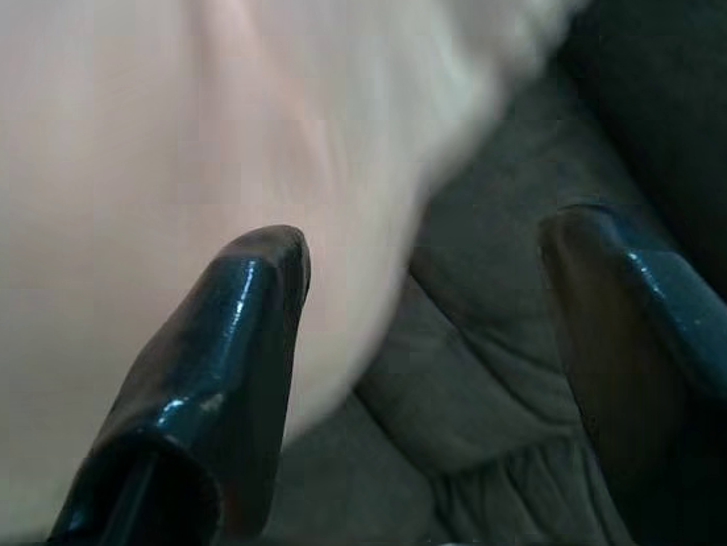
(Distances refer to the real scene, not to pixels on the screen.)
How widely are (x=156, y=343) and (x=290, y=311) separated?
24 mm

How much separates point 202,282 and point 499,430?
497 millimetres

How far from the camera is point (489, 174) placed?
0.427m

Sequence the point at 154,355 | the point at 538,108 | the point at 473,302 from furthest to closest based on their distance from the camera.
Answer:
1. the point at 473,302
2. the point at 538,108
3. the point at 154,355

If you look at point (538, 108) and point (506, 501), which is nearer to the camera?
point (538, 108)

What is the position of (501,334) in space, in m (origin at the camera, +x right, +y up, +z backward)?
(0.122, -0.053, -0.476)

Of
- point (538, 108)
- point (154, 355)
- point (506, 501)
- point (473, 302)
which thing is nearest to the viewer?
point (154, 355)

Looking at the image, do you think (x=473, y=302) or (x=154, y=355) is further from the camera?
(x=473, y=302)

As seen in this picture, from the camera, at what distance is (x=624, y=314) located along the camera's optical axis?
7.0 centimetres

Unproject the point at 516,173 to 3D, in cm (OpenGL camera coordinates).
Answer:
(12.2, 8.1, -42.5)

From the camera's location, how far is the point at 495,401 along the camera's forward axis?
19.91 inches

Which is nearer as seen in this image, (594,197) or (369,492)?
(594,197)

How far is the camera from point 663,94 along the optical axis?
0.373 metres

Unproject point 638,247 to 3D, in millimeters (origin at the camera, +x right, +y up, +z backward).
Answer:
(38, 4, -74)

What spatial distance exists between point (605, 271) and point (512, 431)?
480 millimetres

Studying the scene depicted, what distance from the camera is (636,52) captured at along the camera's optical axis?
36.8cm

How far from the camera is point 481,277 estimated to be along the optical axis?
18.04 inches

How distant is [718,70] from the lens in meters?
0.351

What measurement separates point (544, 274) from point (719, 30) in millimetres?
349

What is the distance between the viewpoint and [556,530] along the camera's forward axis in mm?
523

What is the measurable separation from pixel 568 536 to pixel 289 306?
1.790 ft

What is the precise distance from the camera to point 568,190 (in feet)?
1.393

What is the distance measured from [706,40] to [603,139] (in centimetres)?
9.0
